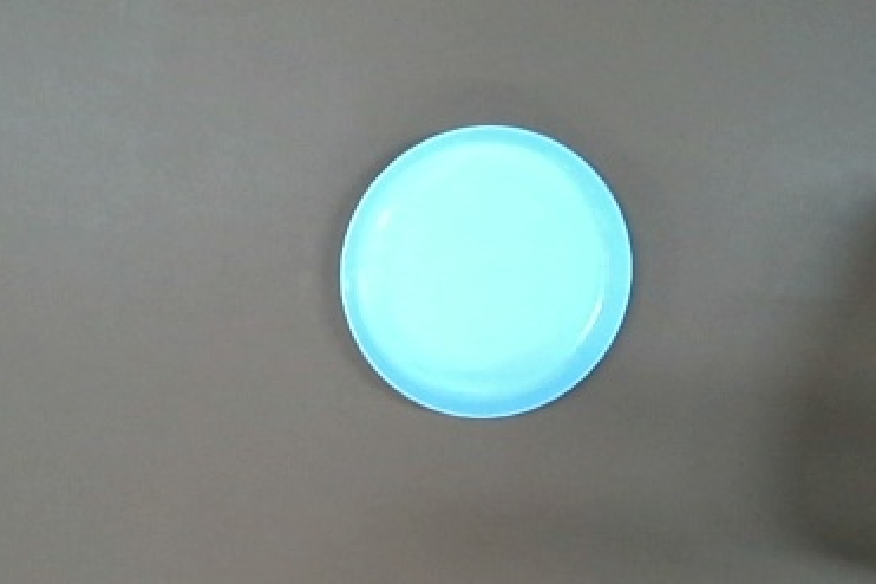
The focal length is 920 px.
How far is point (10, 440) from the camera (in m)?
0.649
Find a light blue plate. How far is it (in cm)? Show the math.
Position in the image: (485, 254)
Endpoints: (486, 126), (486, 417)
Apparent span = 417 − 126 = 291 px
True span ≈ 18.6 cm
Distance from the camera = focal length × true span / apparent span = 920 × 18.6 / 291 = 58.8 cm
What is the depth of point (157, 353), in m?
0.630
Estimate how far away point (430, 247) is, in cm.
59.7
